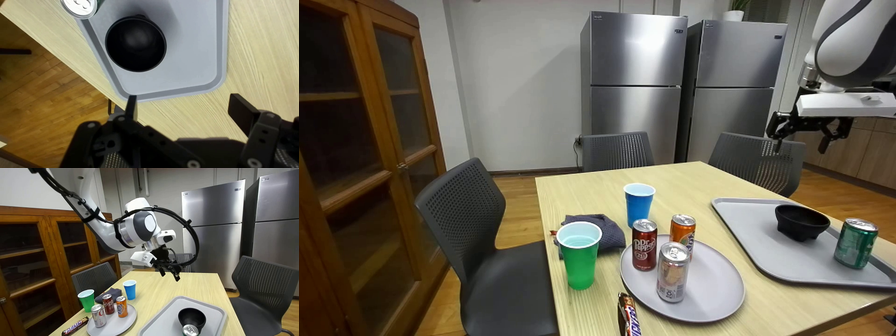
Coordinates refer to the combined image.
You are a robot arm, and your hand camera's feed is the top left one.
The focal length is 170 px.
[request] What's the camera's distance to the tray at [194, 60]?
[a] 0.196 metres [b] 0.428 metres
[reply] b
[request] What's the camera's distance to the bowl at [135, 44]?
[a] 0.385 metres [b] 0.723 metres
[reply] a
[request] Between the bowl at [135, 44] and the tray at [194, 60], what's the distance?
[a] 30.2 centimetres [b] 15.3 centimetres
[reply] b
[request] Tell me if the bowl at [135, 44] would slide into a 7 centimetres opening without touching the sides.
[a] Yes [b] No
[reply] b
